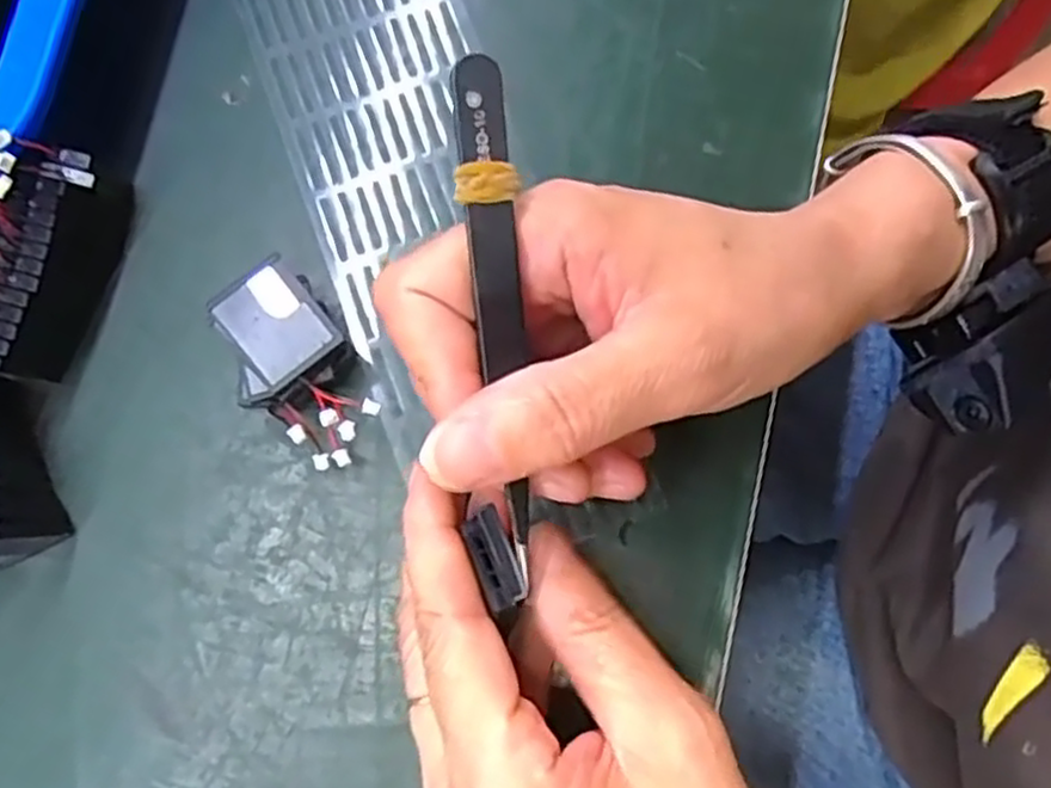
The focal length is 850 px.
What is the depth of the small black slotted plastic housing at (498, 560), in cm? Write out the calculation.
Opposite edges: (475, 510), (513, 608)
Real span across the line of sight ~ 2.5 cm
Span in the image = sqrt((513 - 475)**2 + (608 - 510)**2) = 105 px
Depth = focal length * real span / span in the image = 850 * 2.5 / 105 = 20.2 cm
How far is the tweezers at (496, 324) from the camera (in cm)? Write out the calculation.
Opposite edges: (483, 54), (500, 591)
Real span across the line of sight ~ 12.0 cm
Span in the image = sqrt((500 - 483)**2 + (591 - 54)**2) = 537 px
Depth = focal length * real span / span in the image = 850 * 12.0 / 537 = 19.0 cm
